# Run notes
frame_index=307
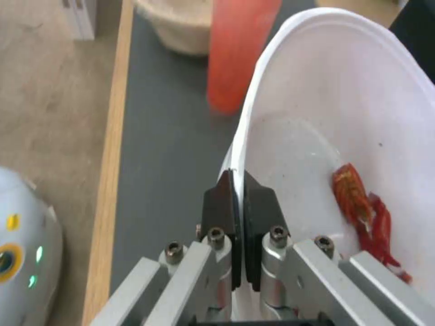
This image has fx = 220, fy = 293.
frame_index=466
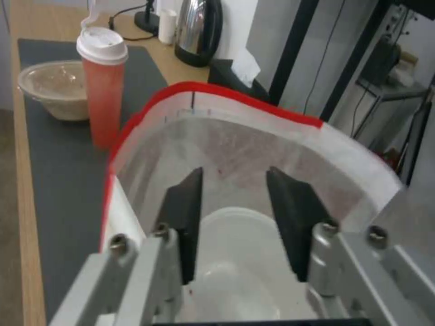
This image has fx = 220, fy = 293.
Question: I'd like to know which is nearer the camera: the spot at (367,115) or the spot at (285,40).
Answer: spot at (285,40)

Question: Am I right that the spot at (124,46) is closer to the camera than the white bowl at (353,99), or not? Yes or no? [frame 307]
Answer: No

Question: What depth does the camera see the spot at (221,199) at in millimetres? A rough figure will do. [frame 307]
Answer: 109

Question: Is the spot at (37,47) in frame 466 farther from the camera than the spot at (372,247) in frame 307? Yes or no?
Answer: Yes

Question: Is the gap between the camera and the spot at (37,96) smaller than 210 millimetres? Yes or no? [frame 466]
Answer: No

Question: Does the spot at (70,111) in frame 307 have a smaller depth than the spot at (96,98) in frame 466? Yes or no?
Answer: No

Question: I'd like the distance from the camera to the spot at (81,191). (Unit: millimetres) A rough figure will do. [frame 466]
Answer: 438

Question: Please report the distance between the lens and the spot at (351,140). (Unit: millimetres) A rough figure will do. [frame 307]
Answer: 226

